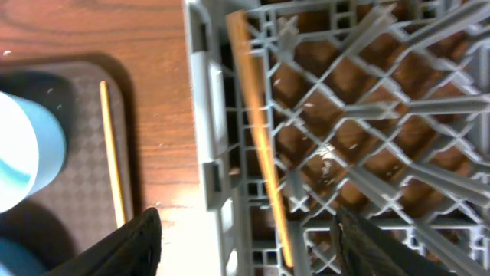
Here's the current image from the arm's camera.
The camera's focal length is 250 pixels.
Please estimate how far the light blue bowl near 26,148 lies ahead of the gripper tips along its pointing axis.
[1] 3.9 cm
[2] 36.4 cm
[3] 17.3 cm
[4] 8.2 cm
3
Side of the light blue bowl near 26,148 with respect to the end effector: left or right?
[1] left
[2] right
1
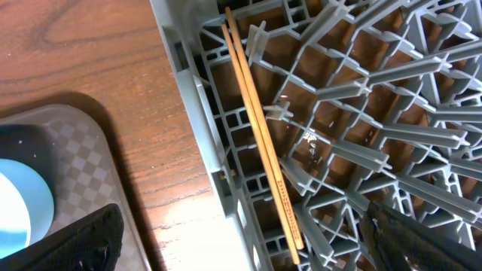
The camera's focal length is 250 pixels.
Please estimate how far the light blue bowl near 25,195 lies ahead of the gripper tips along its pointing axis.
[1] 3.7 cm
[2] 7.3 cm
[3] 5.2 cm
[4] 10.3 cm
4
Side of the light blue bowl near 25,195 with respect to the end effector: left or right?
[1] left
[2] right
1
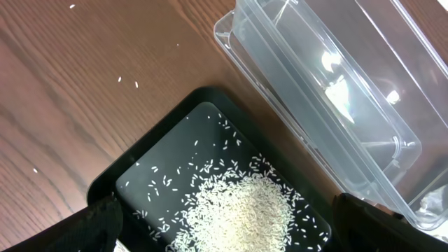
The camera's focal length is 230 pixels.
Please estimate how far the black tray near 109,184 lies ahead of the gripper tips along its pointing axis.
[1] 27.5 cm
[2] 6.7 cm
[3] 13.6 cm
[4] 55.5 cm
3
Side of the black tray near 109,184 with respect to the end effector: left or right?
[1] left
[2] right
1
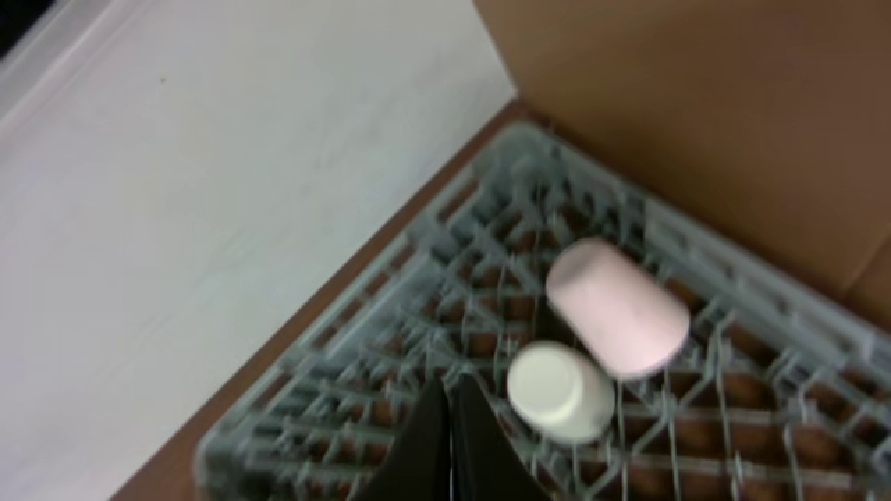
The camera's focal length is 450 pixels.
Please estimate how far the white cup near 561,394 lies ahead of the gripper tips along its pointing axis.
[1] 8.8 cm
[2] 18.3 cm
2
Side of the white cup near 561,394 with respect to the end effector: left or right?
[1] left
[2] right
2
